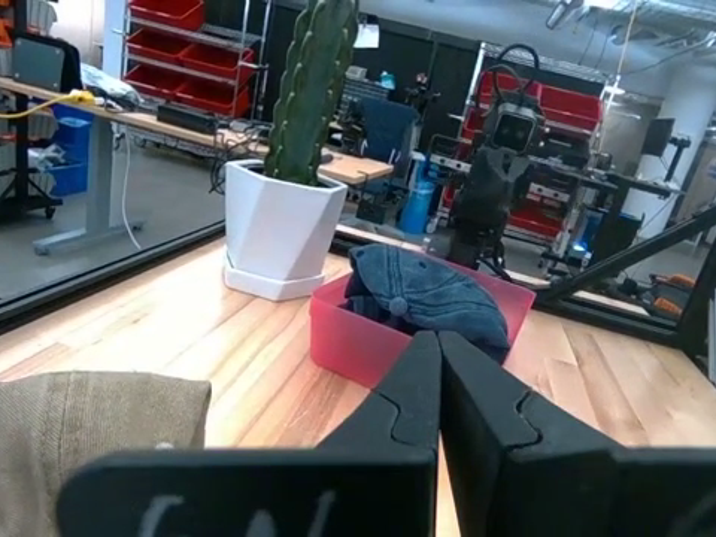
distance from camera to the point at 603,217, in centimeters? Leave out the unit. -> 398.0
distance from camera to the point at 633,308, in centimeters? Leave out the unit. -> 78.5
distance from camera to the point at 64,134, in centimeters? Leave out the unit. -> 326.0
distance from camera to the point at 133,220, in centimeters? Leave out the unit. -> 320.3
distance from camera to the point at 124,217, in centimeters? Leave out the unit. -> 306.6
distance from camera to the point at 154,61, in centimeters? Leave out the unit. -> 497.7
